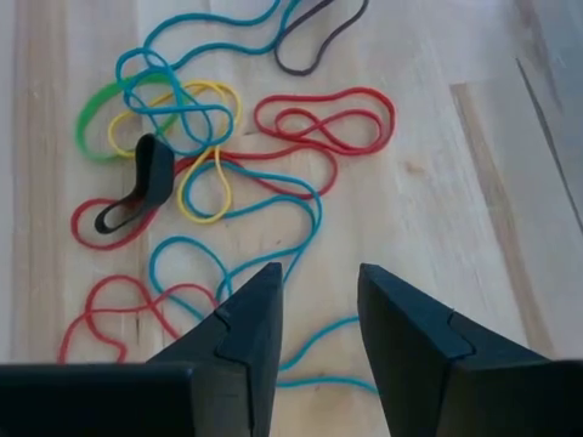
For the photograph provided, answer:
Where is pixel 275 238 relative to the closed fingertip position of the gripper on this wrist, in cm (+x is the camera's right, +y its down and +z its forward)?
(-1.8, -0.8, 9.5)

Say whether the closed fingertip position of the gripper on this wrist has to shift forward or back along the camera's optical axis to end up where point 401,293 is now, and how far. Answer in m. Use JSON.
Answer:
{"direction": "back", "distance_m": 0.023}

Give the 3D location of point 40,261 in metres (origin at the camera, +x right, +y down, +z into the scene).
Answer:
(-0.130, 0.022, 0.203)

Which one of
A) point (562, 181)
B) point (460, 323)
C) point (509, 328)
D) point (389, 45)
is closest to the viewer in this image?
point (460, 323)

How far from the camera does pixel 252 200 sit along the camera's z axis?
21.0cm

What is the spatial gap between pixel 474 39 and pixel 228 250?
191 millimetres

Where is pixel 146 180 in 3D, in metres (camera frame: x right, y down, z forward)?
(-0.070, -0.019, 0.192)

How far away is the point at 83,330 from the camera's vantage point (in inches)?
7.59

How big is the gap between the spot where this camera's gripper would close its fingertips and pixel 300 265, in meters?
0.091

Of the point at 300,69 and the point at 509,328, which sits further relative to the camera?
the point at 300,69

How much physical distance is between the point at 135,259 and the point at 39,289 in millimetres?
50

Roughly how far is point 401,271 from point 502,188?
0.072m

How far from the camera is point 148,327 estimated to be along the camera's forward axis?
193 mm

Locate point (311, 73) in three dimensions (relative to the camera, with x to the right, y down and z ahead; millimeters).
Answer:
(12, -85, 232)

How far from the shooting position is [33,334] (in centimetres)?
19.3

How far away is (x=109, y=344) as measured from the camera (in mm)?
191

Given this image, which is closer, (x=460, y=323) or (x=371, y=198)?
(x=460, y=323)

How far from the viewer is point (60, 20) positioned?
9.70 inches

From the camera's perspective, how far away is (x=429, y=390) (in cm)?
6.7

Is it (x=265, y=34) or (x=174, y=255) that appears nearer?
(x=174, y=255)

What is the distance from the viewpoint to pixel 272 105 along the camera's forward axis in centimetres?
22.6

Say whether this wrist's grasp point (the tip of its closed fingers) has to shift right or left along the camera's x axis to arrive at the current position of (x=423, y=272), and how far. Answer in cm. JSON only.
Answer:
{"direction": "right", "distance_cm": 5.6}

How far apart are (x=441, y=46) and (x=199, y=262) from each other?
7.40 inches

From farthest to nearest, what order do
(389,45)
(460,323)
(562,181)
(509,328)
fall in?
(389,45), (562,181), (509,328), (460,323)

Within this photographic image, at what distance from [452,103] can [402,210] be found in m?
0.072

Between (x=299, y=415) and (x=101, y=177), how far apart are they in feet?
0.522

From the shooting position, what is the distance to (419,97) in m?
0.226
